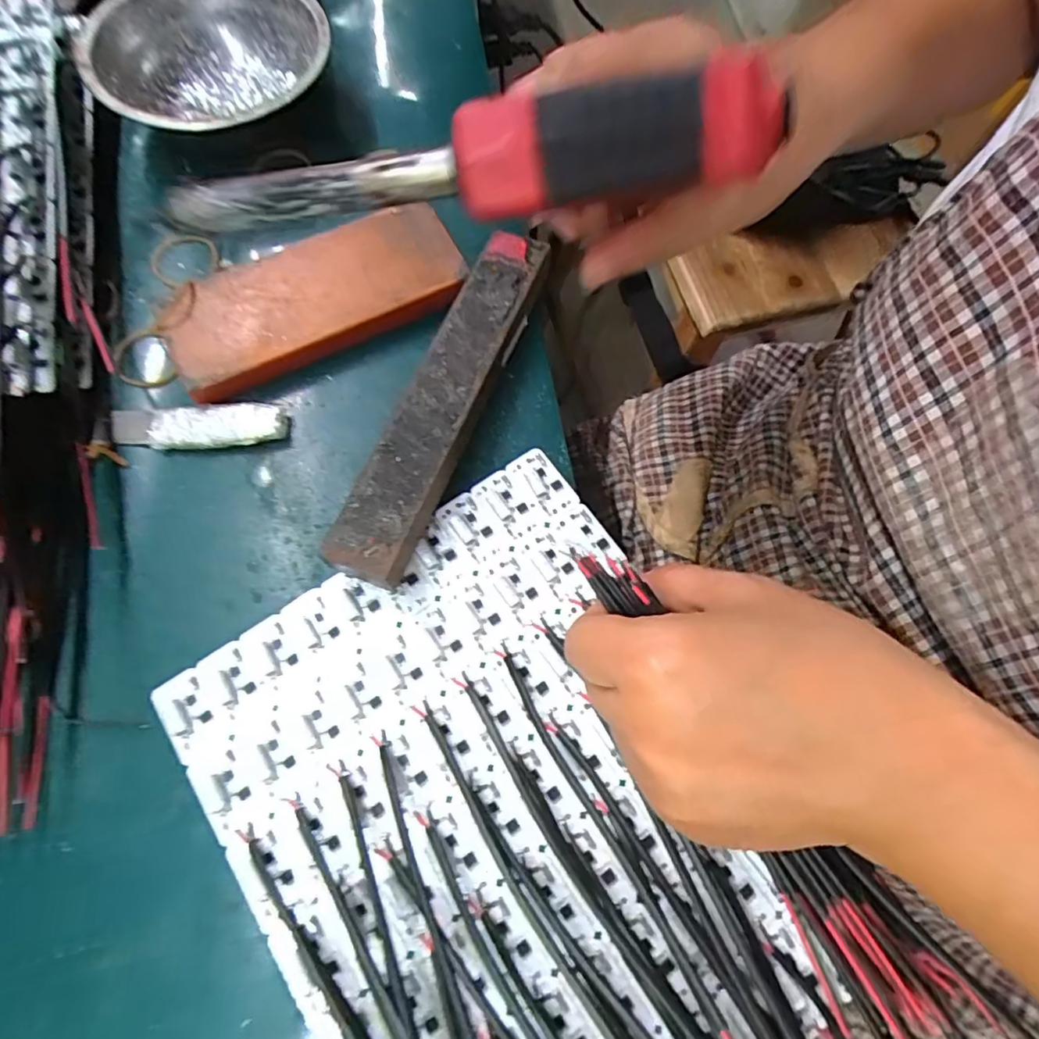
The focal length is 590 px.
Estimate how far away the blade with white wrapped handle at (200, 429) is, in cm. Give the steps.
Opposite edges: (111, 434), (291, 422)
True span ≈ 8.6 cm
Span in the image = √((291 - 111)² + (434 - 422)²) = 180 px
Distance = focal length · true span / span in the image = 590 · 8.6 / 180 = 28.2 cm
